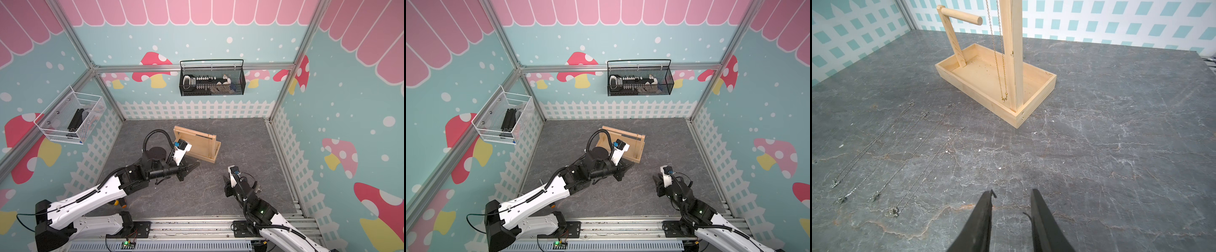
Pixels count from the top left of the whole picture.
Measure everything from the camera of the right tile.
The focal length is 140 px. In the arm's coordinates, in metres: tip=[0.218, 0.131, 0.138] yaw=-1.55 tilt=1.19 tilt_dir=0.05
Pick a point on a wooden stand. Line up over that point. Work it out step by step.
Wooden stand: at (978, 95)
Where the gripper would land: (1019, 230)
Gap right in the image ≈ -0.088 m
Gap up in the image ≈ 0.240 m
Image right, in the arm's axes = (cos(yaw), sin(yaw)) = (cos(-1.55), sin(-1.55)) = (0.021, -1.000)
Image up, in the arm's axes = (-sin(yaw), cos(yaw)) = (1.000, 0.021)
Move = gap right × image right + gap up × image up = -0.088 × (0.021, -1.000) + 0.240 × (1.000, 0.021) = (0.238, 0.093) m
Target = tip + move = (0.218, 0.131) + (0.238, 0.093) = (0.456, 0.224) m
Distance to move = √(0.238² + 0.093²) = 0.256 m
Lined up before the move (within 0.02 m)? 0.256 ≥ 0.02, so no
